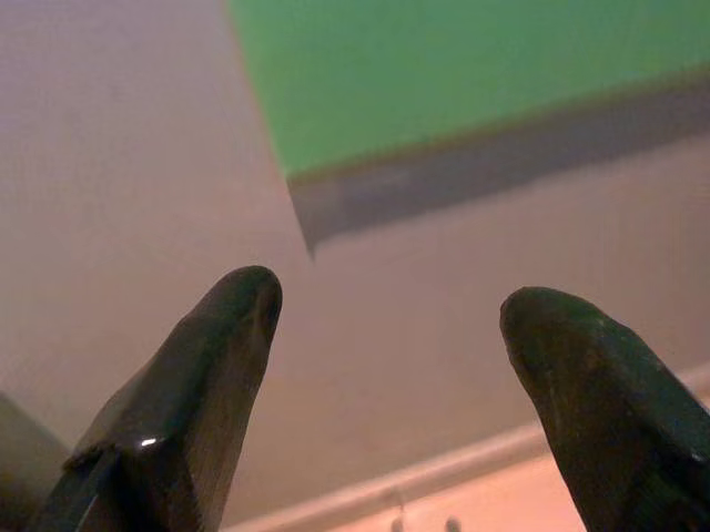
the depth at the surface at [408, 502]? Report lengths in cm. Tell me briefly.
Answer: About 71.9cm.
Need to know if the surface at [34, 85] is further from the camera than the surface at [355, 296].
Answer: No
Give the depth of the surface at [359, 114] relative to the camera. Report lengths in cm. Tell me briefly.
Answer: Approximately 25.6cm.
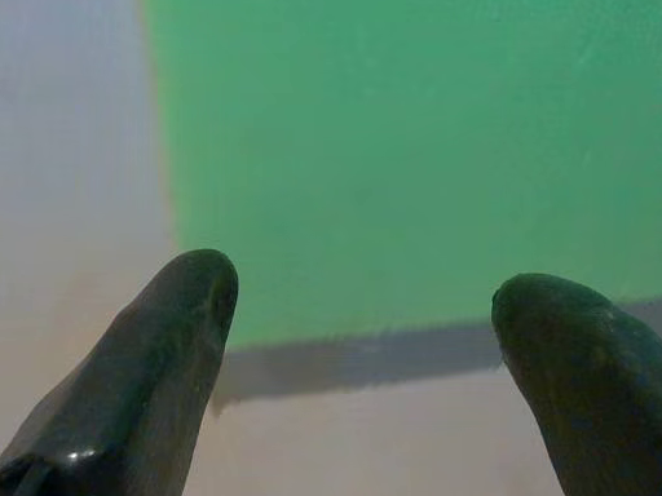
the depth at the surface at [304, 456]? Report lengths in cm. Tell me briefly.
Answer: About 35.4cm.
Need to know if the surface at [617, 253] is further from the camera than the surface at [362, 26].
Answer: Yes
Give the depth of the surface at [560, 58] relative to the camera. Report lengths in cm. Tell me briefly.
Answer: Approximately 19.1cm.
